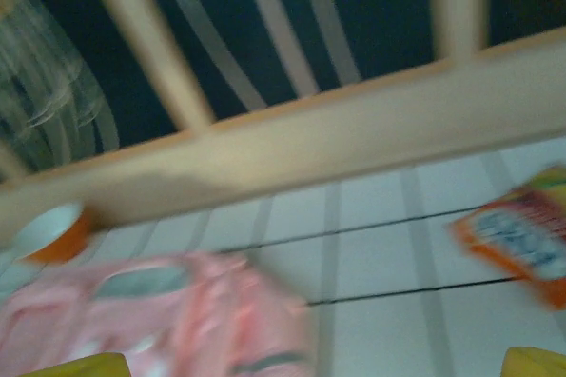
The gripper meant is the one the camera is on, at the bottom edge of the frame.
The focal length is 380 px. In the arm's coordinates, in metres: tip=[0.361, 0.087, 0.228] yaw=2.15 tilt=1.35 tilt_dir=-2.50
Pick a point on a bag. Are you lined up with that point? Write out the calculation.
Bag: at (162, 352)
Spot straight below the gripper: below the picture
Error right in the picture ≈ -0.165 m
Error up in the picture ≈ 0.119 m
Picture right, in the arm's axes = (cos(yaw), sin(yaw)) = (cos(2.15), sin(2.15)) = (-0.547, 0.837)
Picture up, in the arm's axes = (-sin(yaw), cos(yaw)) = (-0.837, -0.547)
Move = error right × picture right + error up × picture up = -0.165 × (-0.547, 0.837) + 0.119 × (-0.837, -0.547) = (-0.009, -0.203) m
New position = tip + move = (0.361, 0.087) + (-0.009, -0.203) = (0.352, -0.116) m
Length of the move = √((-0.009)² + (-0.203)²) = 0.203 m
Lined up (within 0.02 m)? 0.203 ≥ 0.02, so no
